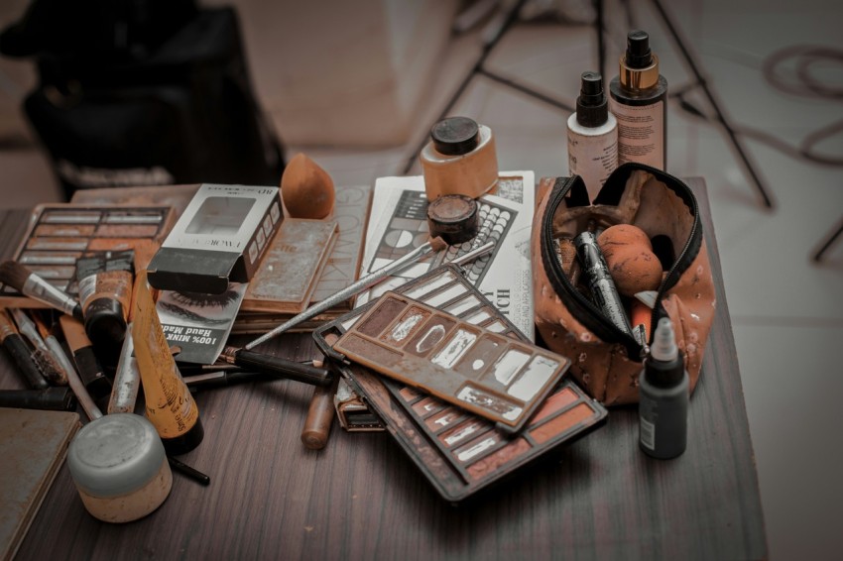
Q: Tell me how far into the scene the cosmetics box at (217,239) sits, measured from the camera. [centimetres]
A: 112.9 cm
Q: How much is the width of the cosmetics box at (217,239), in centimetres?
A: 7.7 cm
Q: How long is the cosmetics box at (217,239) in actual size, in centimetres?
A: 12.4 cm
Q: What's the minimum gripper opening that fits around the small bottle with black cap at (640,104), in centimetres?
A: 4.5 cm
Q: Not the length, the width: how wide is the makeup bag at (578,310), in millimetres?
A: 172 mm
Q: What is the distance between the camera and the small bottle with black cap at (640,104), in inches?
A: 43.5 in
